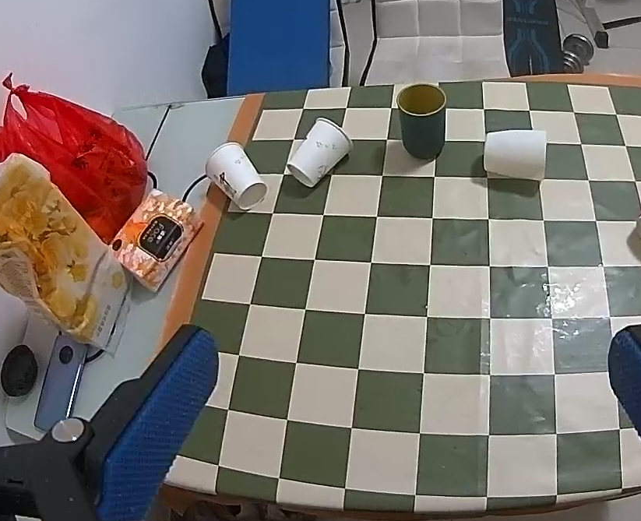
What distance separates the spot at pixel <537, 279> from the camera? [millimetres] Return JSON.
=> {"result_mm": 590}
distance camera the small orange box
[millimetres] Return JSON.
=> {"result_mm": 700}
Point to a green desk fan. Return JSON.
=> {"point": null}
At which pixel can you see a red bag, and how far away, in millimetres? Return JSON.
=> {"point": [73, 151], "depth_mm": 677}
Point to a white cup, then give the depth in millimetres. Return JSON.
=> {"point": [515, 153], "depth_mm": 622}
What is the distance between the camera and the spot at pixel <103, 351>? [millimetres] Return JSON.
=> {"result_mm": 684}
